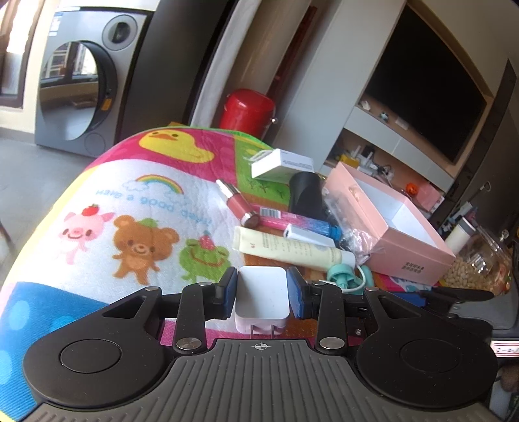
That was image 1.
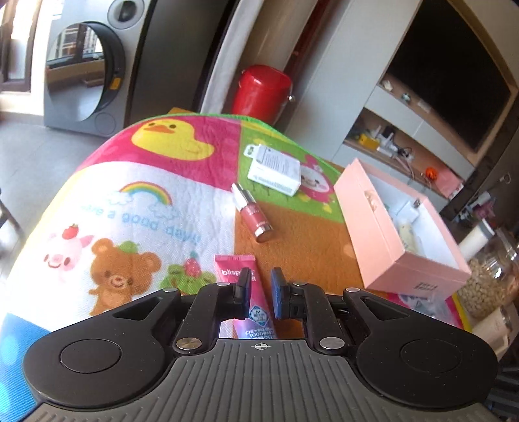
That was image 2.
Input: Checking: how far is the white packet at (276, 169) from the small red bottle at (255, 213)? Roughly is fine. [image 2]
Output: 0.09 m.
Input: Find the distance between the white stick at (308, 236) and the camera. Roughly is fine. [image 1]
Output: 0.26 m.
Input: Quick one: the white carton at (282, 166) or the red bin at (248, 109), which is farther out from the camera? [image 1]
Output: The red bin.
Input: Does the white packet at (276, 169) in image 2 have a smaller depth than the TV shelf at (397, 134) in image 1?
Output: Yes.
